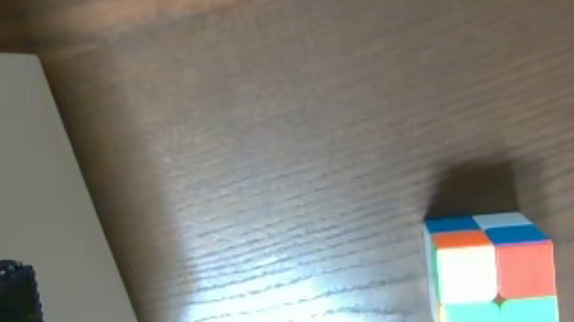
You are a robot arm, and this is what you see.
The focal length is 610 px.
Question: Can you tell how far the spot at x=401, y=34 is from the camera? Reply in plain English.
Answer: Maybe 11.9 inches.

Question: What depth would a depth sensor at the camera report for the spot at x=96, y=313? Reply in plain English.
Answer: 11.9 inches from the camera.

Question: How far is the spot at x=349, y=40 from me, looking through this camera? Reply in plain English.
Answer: 12.0 inches.

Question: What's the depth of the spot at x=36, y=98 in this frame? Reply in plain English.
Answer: Maybe 12.2 inches.

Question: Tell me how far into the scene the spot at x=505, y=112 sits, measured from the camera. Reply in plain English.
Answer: Roughly 11.9 inches from the viewpoint.

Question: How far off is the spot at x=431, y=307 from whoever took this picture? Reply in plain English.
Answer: Roughly 12.5 inches.

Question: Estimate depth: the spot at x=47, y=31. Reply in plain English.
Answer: I'd estimate 12.6 inches.

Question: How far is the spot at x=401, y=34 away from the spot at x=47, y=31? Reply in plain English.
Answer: Just about 7.3 inches.

